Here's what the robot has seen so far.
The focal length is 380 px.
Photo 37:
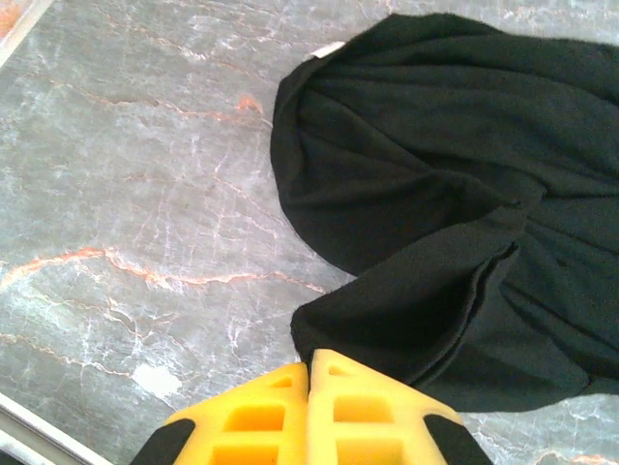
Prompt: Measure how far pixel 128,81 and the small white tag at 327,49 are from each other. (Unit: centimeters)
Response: About 15.5 cm.

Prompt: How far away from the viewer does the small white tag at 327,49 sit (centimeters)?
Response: About 28.8 cm.

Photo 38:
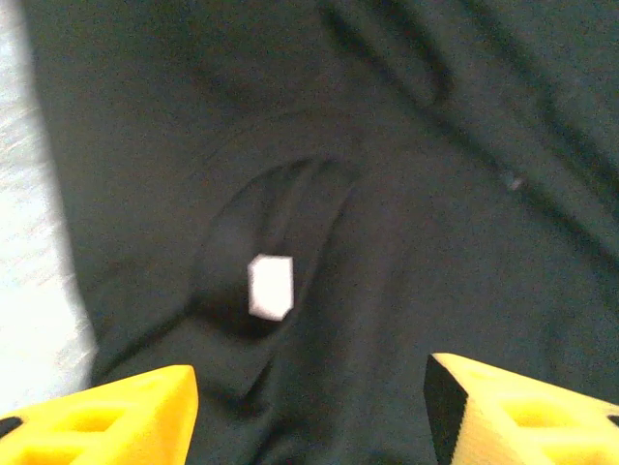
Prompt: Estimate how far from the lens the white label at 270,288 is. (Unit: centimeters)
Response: About 20.8 cm.

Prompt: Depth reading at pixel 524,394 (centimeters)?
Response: About 7.1 cm.

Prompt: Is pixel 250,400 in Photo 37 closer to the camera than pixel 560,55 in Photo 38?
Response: Yep.

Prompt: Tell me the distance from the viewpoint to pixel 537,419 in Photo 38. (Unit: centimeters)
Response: About 7.1 cm.

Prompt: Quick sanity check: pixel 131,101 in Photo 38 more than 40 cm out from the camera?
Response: Nope.

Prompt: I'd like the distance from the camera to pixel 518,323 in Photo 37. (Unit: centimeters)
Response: About 26.6 cm.

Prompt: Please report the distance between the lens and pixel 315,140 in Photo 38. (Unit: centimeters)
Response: About 20.2 cm.

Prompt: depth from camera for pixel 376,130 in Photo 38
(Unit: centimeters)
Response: About 20.4 cm.

